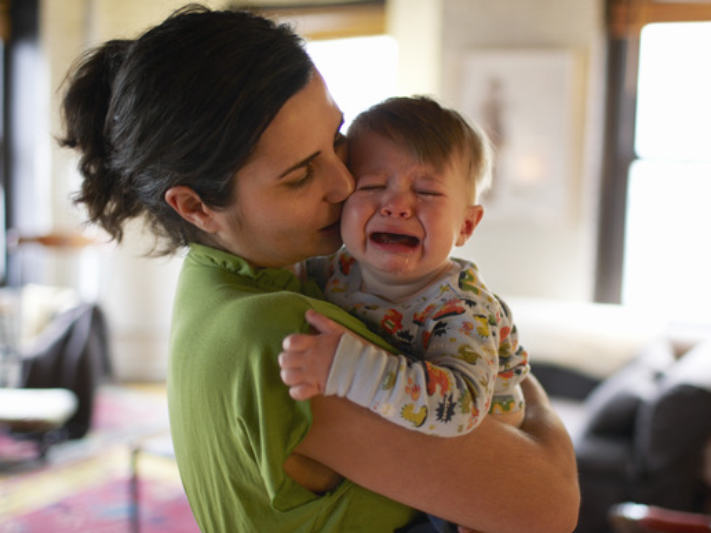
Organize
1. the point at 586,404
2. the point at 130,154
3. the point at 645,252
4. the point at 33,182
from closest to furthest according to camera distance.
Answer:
the point at 130,154
the point at 586,404
the point at 645,252
the point at 33,182

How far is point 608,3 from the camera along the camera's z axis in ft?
16.8

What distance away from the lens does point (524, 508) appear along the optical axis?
104cm

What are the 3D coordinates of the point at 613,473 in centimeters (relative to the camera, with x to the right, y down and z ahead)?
(106, 85, 359)

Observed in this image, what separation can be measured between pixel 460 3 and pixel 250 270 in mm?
4700

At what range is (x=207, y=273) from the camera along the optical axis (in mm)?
1081

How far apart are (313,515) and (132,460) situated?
2916mm

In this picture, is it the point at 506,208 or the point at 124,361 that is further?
the point at 124,361

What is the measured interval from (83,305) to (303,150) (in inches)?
179

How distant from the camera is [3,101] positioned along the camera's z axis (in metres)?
6.14

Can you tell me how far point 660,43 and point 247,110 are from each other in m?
4.62

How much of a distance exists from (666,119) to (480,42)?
1.20 meters

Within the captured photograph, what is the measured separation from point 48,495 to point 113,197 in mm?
3582

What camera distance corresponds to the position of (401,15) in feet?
18.9

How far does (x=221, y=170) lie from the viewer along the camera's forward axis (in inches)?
40.0

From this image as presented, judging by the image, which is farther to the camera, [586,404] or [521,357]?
[586,404]

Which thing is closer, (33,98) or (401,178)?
(401,178)

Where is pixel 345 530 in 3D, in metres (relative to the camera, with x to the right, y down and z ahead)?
(-0.01, 0.31, 1.03)

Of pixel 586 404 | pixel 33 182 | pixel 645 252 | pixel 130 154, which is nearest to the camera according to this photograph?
pixel 130 154

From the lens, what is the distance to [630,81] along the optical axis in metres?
5.17

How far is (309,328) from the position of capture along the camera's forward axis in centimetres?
96

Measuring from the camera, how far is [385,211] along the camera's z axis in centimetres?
119

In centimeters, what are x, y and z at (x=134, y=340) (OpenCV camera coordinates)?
(-163, 55, 663)
